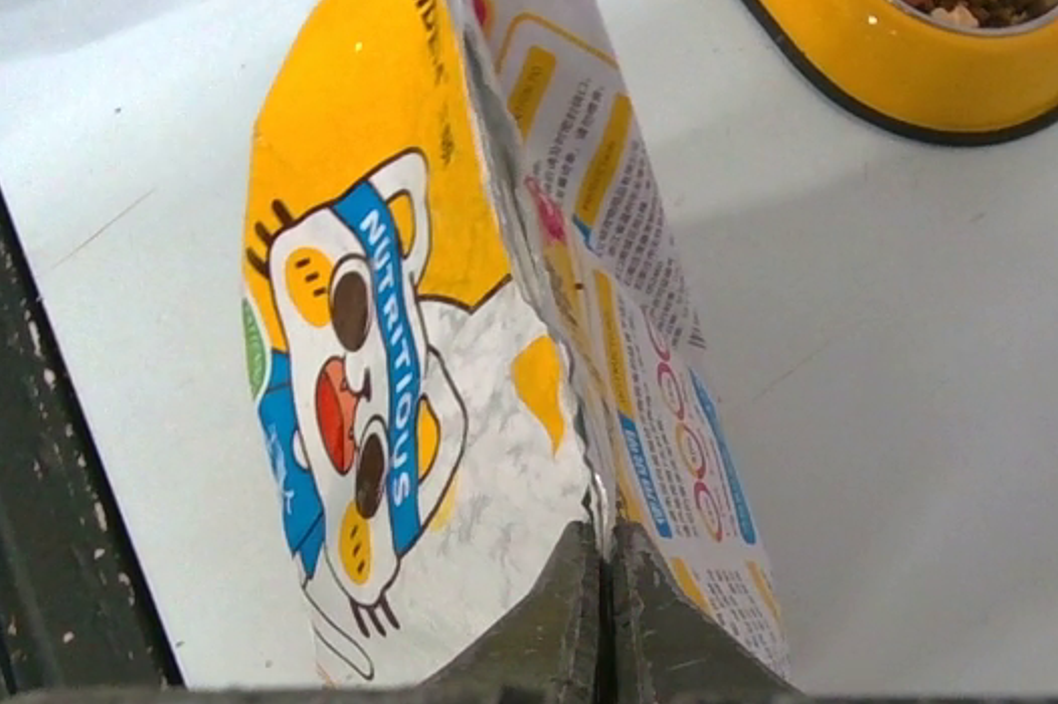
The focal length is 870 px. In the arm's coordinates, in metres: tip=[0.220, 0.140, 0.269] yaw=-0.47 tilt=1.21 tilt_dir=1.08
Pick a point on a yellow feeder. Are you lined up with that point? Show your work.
Yellow feeder: at (962, 87)
Going straight down, the gripper lands at: (582, 659)
Error right in the picture ≈ 0.208 m
Error up in the picture ≈ 0.302 m
Picture right, in the arm's axes = (cos(yaw), sin(yaw)) = (cos(-0.47), sin(-0.47)) = (0.892, -0.453)
Picture up, in the arm's axes = (-sin(yaw), cos(yaw)) = (0.453, 0.892)
Move = error right × picture right + error up × picture up = 0.208 × (0.892, -0.453) + 0.302 × (0.453, 0.892) = (0.322, 0.175) m
Goal = tip + move = (0.220, 0.140) + (0.322, 0.175) = (0.542, 0.315) m
Length of the move = √(0.322² + 0.175²) = 0.366 m
Lined up (within 0.02 m)? 0.366 ≥ 0.02, so no
